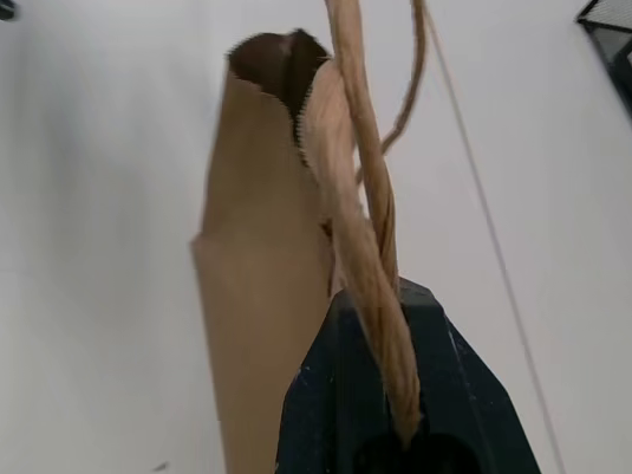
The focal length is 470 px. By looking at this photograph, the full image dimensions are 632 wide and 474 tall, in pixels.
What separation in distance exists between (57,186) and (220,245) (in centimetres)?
10.1

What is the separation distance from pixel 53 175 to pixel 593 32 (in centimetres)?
53.1

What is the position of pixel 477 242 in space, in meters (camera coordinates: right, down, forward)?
(0.114, 0.004, 0.323)

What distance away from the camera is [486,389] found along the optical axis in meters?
0.06

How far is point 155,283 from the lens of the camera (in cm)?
24.3

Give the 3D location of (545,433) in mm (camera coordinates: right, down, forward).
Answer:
(139, 119, 273)

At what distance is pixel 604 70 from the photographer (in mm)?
469

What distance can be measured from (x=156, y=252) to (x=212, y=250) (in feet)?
0.11

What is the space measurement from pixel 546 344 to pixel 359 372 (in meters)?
0.28

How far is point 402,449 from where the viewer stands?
0.06 m

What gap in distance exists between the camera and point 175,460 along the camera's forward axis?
0.21m

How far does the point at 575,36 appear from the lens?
48.0cm

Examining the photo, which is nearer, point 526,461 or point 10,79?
point 526,461

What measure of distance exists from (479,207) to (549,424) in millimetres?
152

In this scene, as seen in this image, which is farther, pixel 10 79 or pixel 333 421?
pixel 10 79

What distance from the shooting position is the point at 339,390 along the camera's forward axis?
0.06 m

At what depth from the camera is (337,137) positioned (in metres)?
0.06

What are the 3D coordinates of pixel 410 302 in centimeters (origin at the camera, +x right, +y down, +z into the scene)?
(1.5, 1.0, 7.3)

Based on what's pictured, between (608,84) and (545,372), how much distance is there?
0.33 metres

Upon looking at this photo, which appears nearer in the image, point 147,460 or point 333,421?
point 333,421

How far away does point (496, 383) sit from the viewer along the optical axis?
0.06 metres
